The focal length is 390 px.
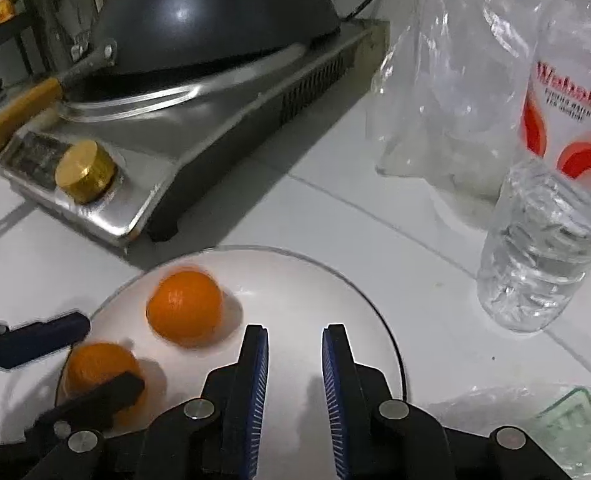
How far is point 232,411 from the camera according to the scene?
81 mm

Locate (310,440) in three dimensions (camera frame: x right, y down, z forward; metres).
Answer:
(0.007, 0.097, 0.168)

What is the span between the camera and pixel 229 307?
0.223 m

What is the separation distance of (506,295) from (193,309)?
0.172 m

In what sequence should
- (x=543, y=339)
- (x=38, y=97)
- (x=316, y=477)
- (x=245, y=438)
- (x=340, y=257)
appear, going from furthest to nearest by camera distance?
(x=38, y=97) > (x=340, y=257) > (x=543, y=339) > (x=316, y=477) > (x=245, y=438)

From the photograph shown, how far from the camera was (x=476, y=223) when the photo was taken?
10.64 inches

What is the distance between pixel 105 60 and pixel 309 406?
33.8cm

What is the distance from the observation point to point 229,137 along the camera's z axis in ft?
0.917

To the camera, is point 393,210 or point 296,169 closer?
point 393,210

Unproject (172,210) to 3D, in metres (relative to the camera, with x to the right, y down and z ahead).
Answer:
(-0.092, -0.022, 0.277)

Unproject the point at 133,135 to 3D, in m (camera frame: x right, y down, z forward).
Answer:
(-0.119, -0.076, 0.257)

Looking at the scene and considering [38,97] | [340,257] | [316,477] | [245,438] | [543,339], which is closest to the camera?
[245,438]

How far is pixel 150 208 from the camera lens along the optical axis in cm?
21.2

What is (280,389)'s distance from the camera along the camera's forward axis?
0.621 feet

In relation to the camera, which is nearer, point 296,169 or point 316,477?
point 316,477

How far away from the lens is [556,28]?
0.110 meters

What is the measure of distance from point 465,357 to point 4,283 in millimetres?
368

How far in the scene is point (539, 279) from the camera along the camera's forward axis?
17.3cm

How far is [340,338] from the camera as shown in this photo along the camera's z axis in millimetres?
110

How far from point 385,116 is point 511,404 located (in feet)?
0.715

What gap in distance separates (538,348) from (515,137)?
0.409 ft

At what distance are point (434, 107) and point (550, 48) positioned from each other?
11.0cm
